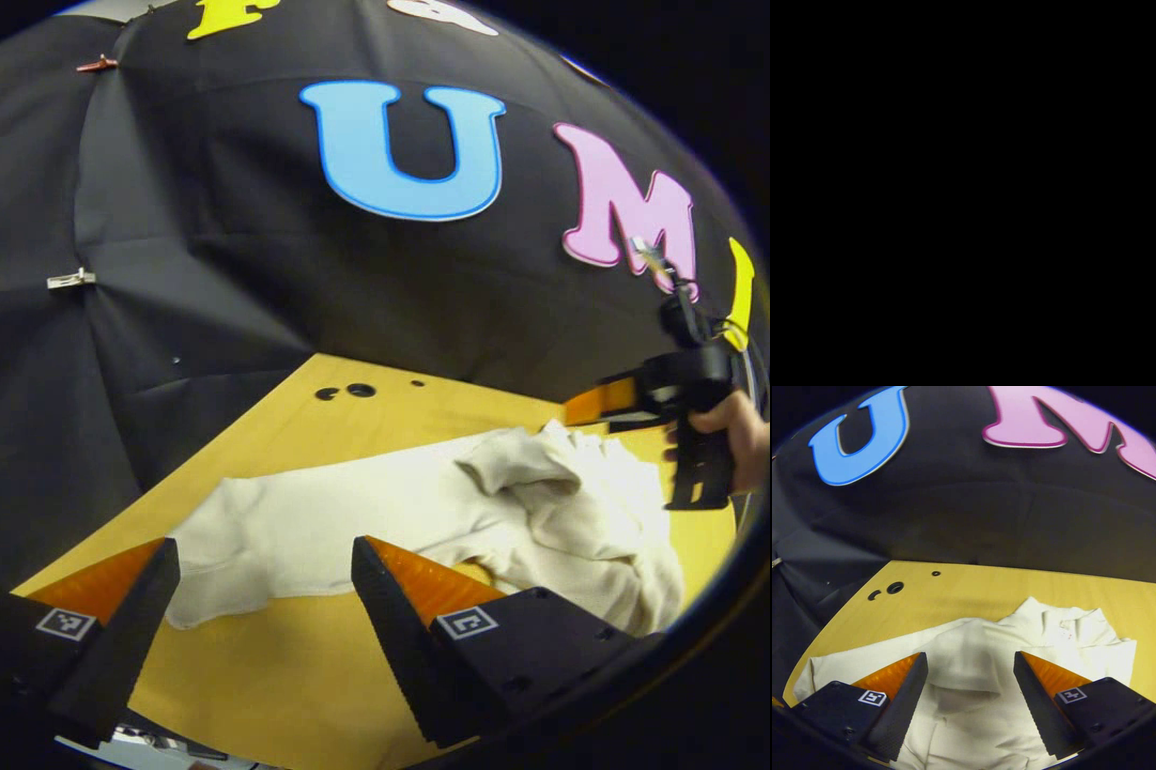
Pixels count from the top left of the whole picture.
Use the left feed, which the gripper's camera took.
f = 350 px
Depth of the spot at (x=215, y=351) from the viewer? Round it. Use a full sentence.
The range from the camera to the spot at (x=215, y=351) is 66 centimetres.
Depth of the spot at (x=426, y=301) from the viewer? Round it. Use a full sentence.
The range from the camera to the spot at (x=426, y=301) is 61 centimetres.
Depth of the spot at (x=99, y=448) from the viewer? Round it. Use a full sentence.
The range from the camera to the spot at (x=99, y=448) is 50 centimetres.
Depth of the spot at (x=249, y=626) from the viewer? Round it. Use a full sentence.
The range from the camera to the spot at (x=249, y=626) is 19 centimetres.
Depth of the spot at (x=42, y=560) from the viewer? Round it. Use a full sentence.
The range from the camera to the spot at (x=42, y=560) is 34 centimetres.
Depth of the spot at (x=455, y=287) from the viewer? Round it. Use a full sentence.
The range from the camera to the spot at (x=455, y=287) is 58 centimetres.
